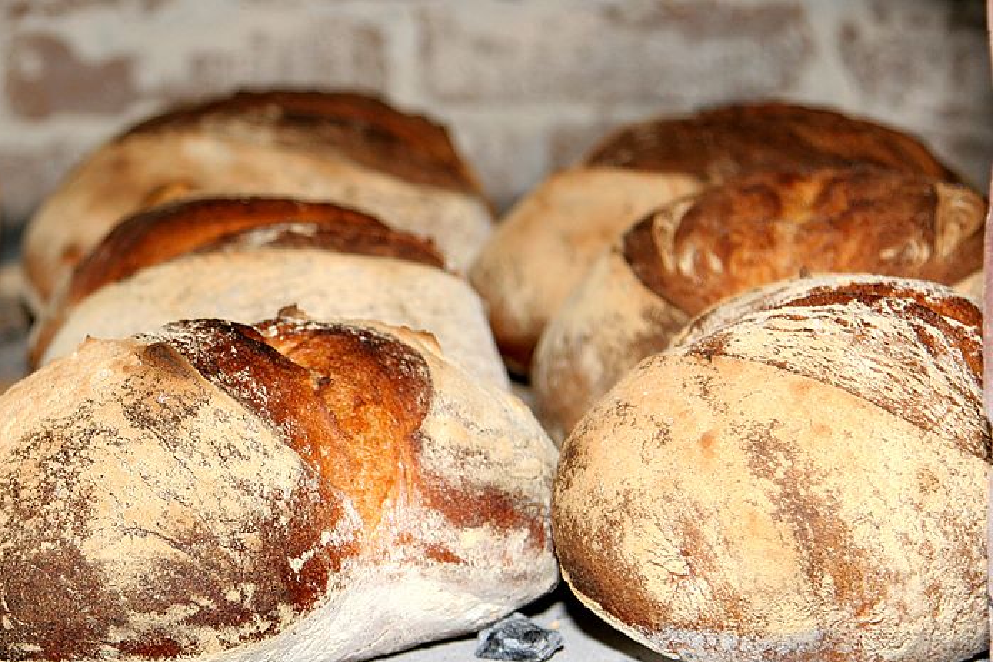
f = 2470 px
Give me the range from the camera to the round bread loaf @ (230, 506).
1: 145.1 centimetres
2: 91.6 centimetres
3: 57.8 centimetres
2
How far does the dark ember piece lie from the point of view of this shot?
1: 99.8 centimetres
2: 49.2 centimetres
1
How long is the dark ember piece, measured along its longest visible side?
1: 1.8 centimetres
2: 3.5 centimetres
2
